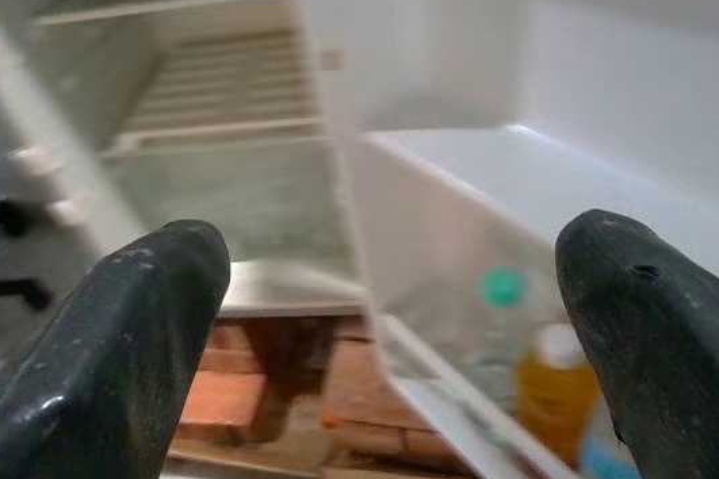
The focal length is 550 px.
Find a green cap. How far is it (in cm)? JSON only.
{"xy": [504, 283], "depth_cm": 41.9}
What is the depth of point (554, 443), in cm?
42.9
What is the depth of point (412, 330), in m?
0.533
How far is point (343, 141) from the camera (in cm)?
41.4
